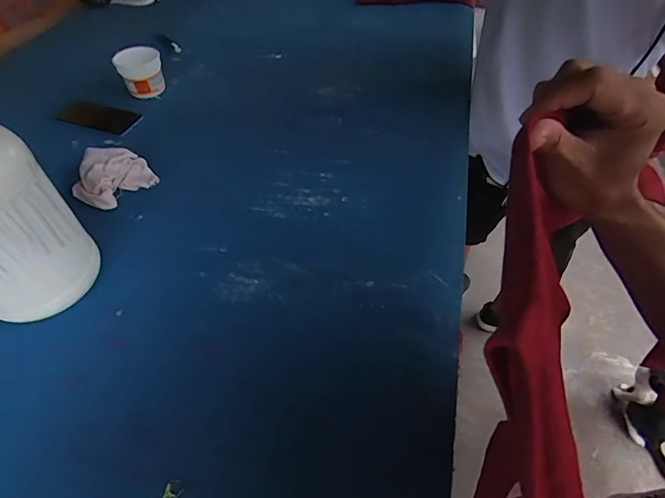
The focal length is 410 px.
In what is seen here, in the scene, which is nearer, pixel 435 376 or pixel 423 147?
pixel 435 376

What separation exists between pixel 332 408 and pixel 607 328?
1.41 m

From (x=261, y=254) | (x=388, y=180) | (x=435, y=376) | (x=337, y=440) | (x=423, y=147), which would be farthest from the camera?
(x=423, y=147)

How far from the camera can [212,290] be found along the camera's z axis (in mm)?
575

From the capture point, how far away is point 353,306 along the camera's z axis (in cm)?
55.6

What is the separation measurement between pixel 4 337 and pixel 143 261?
190mm

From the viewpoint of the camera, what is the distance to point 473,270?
1.56 metres

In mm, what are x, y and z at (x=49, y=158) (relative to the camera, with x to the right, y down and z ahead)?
(-532, -171, 765)

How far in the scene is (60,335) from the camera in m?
0.53

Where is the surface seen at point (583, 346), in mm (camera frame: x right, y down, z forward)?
(889, 346, 1440)

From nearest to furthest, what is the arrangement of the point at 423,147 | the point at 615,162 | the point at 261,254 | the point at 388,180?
the point at 615,162, the point at 261,254, the point at 388,180, the point at 423,147

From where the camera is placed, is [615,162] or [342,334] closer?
[615,162]

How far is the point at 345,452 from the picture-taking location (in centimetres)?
44.2

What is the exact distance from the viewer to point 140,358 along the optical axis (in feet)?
1.65

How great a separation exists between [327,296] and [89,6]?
3.846 ft

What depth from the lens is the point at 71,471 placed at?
0.43 meters

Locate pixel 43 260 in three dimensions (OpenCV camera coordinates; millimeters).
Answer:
(-344, 14, 485)

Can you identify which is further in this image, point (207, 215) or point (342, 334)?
point (207, 215)

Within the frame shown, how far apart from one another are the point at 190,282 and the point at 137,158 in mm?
284

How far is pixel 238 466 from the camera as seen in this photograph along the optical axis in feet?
1.42

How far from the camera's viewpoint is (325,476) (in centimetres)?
42.9

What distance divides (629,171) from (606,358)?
1441 millimetres

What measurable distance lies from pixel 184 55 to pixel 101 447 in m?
0.91
